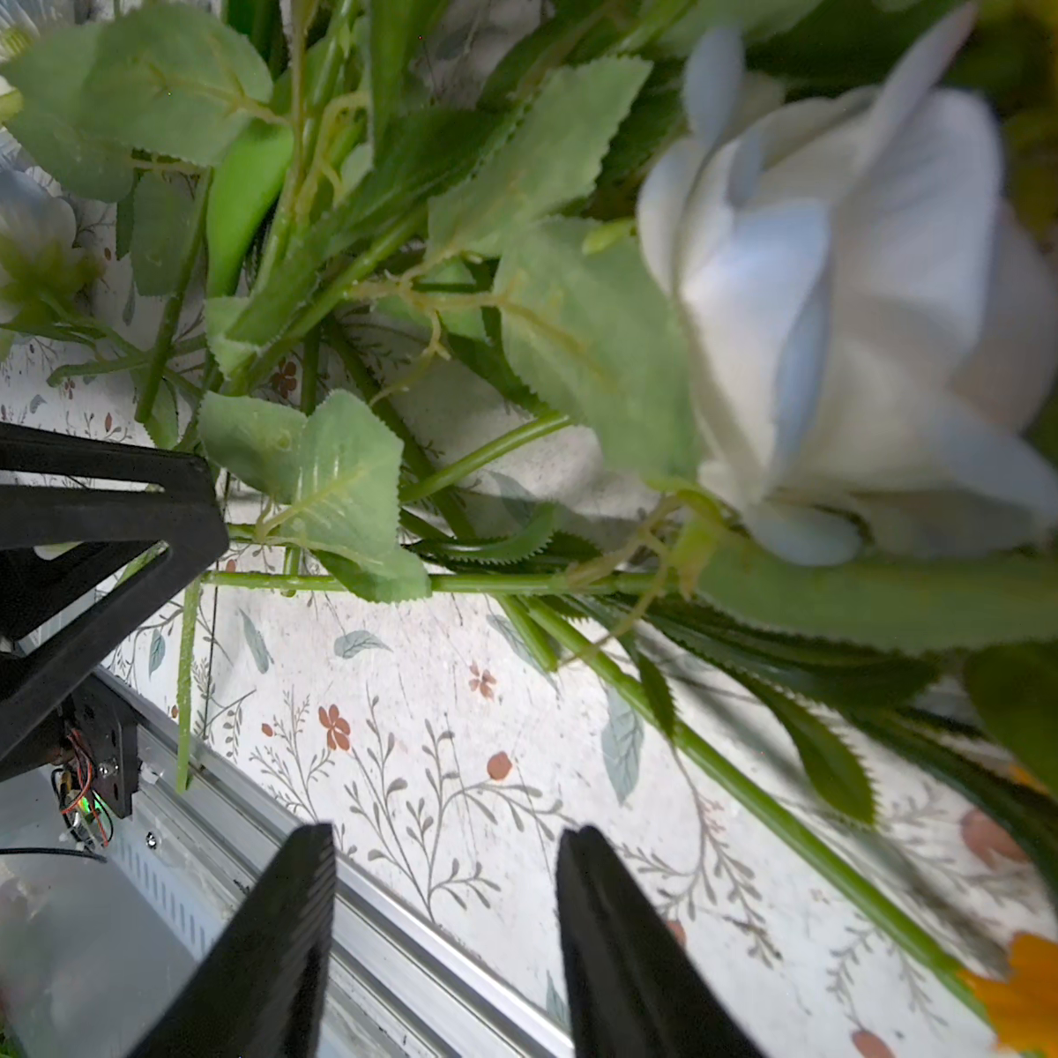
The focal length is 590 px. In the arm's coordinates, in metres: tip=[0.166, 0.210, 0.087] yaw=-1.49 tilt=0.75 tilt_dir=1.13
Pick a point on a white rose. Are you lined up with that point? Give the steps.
White rose: pixel (843, 258)
Where the gripper would land if lowered straight down: (622, 712)
Error right in the image ≈ 0.046 m
Error up in the image ≈ 0.082 m
Image right, in the arm's axes = (cos(yaw), sin(yaw)) = (cos(-1.49), sin(-1.49)) = (0.081, -0.997)
Image up, in the arm's axes = (-sin(yaw), cos(yaw)) = (0.997, 0.081)
Move = error right × image right + error up × image up = 0.046 × (0.081, -0.997) + 0.082 × (0.997, 0.081) = (0.085, -0.039) m
Target = tip + move = (0.166, 0.210) + (0.085, -0.039) = (0.251, 0.171) m
Length of the move = √(0.085² + (-0.039)²) = 0.094 m
Lined up (within 0.02 m)? 0.094 ≥ 0.02, so no
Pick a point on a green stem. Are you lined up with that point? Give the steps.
Green stem: pixel (455, 475)
Where the gripper would land if lowered straight down: (622, 712)
Error right in the image ≈ -0.037 m
Error up in the image ≈ 0.054 m
Image right, in the arm's axes = (cos(yaw), sin(yaw)) = (cos(-1.49), sin(-1.49)) = (0.081, -0.997)
Image up, in the arm's axes = (-sin(yaw), cos(yaw)) = (0.997, 0.081)
Move = error right × image right + error up × image up = -0.037 × (0.081, -0.997) + 0.054 × (0.997, 0.081) = (0.051, 0.041) m
Target = tip + move = (0.166, 0.210) + (0.051, 0.041) = (0.217, 0.251) m
Length of the move = √(0.051² + 0.041²) = 0.065 m
Lined up (within 0.02 m)? 0.065 ≥ 0.02, so no
